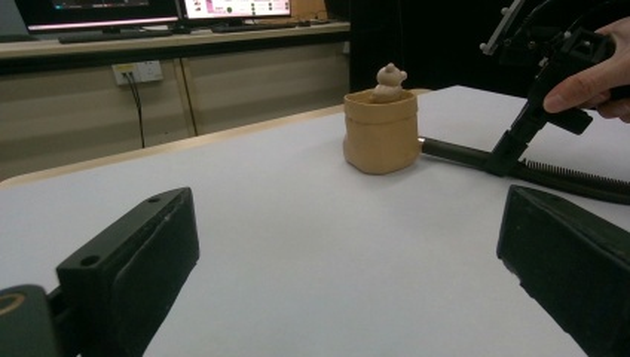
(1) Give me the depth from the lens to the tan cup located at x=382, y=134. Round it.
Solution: Estimated at 13 in.
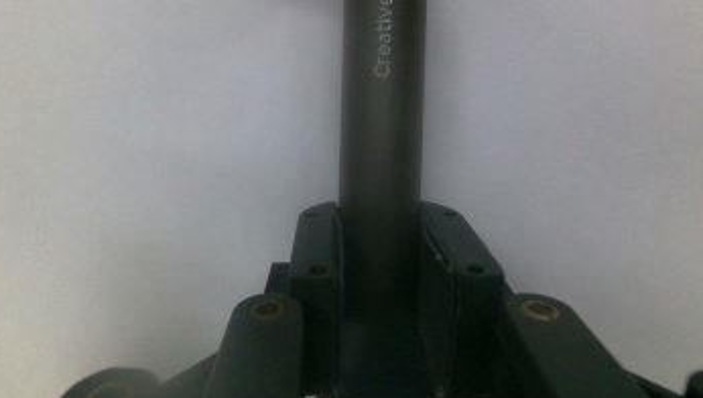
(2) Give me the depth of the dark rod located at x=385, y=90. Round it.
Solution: Estimated at 3 in.
